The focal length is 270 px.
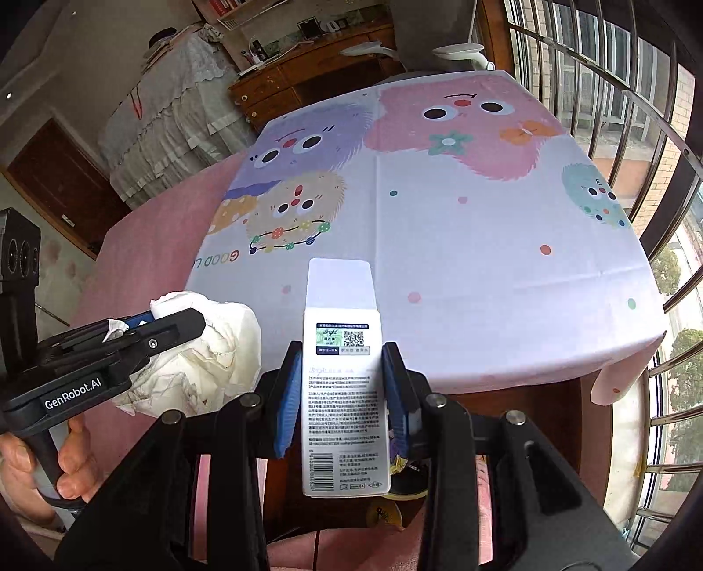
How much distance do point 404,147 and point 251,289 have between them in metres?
0.301

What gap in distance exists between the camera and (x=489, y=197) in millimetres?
269

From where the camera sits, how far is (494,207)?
0.260 meters

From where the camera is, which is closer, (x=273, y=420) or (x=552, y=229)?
(x=273, y=420)

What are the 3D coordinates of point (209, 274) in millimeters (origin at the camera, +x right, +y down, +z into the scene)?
(-211, -1, 385)

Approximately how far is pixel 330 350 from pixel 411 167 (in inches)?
11.99

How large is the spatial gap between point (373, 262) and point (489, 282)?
122mm

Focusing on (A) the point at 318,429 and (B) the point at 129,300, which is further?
(B) the point at 129,300

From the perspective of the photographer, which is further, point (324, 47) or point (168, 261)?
point (324, 47)

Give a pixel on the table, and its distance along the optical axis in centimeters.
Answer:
(549, 409), 58.0 centimeters

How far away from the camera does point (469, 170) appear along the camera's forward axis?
0.984ft

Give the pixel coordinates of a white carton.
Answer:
[343,387]

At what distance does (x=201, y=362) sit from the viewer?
166 millimetres

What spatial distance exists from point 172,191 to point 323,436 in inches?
55.23

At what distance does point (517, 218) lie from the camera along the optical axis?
0.242 meters

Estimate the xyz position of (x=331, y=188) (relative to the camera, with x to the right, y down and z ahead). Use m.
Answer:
(-0.018, -0.127, 0.377)

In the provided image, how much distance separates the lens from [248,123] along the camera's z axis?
57.93 inches

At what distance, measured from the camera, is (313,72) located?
1.135m

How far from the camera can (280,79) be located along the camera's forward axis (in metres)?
1.173
